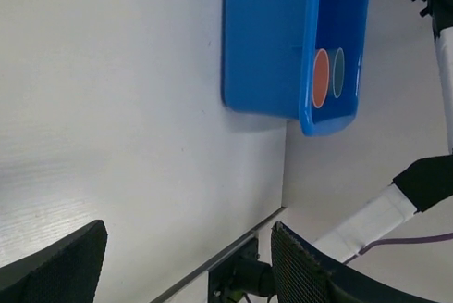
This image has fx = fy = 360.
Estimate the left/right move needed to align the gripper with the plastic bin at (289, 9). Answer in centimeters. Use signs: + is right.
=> +11.7
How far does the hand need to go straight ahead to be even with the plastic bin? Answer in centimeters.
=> 38.7
